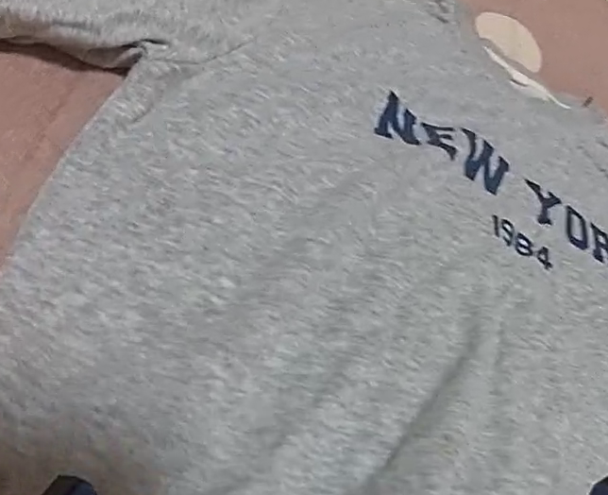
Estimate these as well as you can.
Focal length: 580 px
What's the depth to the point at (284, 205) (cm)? The camera is 23.6 cm from the point at (284, 205).
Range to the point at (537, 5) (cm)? About 46.7 cm from the camera.
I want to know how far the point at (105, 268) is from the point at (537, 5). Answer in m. I get 0.455 m.
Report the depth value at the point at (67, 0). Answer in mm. About 232 mm from the camera.
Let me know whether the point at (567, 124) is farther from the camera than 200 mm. Yes.
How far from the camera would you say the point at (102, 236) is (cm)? 19.1 cm.
